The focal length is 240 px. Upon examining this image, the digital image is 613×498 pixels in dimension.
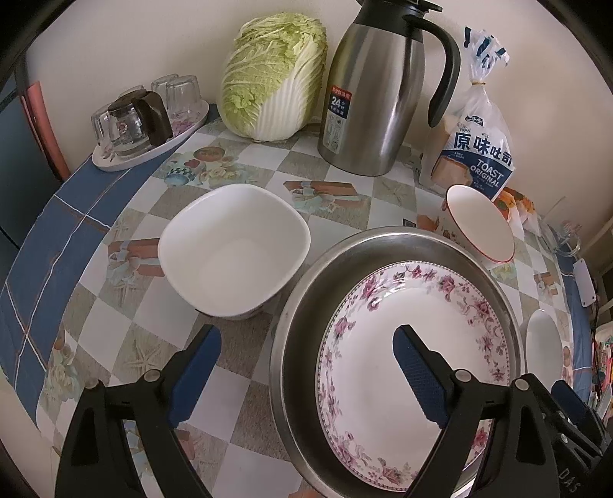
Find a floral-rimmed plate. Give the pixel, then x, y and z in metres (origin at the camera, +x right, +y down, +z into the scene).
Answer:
[377,357], at (0.055, 0.073, 0.164)

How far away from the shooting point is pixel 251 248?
0.767 ft

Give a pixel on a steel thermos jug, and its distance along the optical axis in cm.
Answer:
(376,92), 21.7 cm

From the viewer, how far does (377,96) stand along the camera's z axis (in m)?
0.221

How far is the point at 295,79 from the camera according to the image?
0.756 ft

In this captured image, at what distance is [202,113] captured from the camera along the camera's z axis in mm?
374

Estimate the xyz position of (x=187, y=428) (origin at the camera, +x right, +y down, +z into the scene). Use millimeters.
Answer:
(-100, 139, 143)

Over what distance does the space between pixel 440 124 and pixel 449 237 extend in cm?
17.1

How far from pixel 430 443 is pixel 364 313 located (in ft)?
0.426

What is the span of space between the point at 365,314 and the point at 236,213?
0.145m

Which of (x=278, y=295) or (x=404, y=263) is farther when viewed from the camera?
(x=278, y=295)

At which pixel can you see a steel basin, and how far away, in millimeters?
[307,291], 151 millimeters

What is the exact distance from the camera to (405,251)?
7.30 inches

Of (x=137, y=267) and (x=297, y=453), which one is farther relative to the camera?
(x=137, y=267)

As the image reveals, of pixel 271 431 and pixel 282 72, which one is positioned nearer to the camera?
pixel 271 431

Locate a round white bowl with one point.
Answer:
[542,341]

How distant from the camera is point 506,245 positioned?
0.210 metres

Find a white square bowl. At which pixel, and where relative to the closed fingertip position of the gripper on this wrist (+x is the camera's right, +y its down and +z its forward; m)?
[234, 249], offset (-0.073, -0.048, 0.102)

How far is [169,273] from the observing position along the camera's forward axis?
149 mm

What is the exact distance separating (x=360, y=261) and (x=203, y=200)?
0.461ft

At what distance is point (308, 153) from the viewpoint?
1.103ft

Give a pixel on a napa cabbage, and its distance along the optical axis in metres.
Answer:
[272, 73], 0.215 metres

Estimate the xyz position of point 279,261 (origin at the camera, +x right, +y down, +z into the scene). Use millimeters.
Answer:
(-26, -1, 229)
